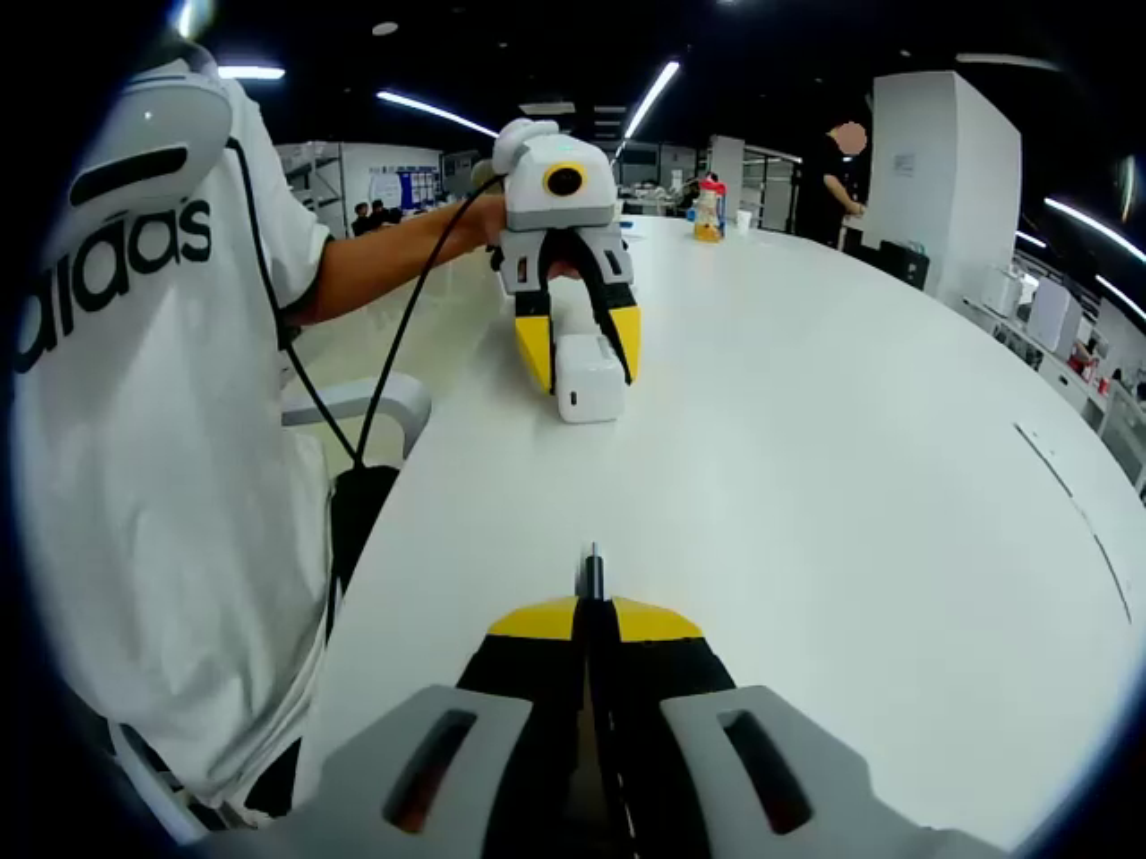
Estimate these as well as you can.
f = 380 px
In a depth image where larger numbers mean farther from the camera, which would have the smaller value, the adapter or the plug?
(a) the adapter (b) the plug
(b) the plug
Suppose both were swapped for identical balls at the same spots. Which ball would appear larger, the plug or the adapter?
(a) the plug (b) the adapter
(a) the plug
If the image is covered over from the top downward, is the plug hidden before the adapter?
(a) no (b) yes
(a) no
